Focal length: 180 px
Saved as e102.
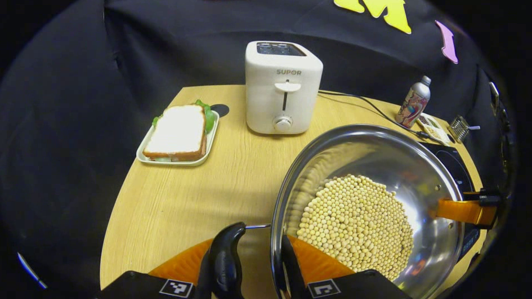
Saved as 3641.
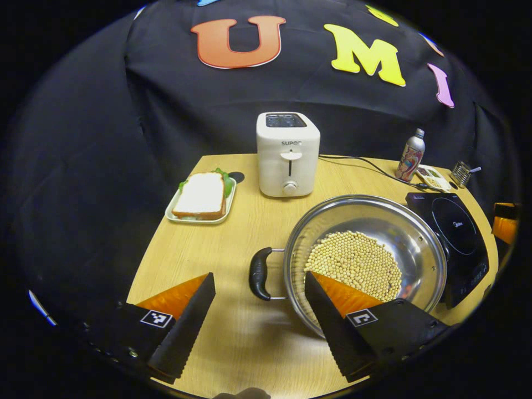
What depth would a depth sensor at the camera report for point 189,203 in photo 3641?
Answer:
31 cm
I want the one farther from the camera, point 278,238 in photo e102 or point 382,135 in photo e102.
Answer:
point 382,135 in photo e102
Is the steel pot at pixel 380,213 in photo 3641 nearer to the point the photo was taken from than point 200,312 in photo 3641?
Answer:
no
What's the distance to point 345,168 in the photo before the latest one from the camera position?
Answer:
21 cm
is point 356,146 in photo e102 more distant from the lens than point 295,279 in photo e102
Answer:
yes
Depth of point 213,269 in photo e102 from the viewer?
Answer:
8 cm
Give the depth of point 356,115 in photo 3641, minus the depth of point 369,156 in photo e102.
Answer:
31 cm
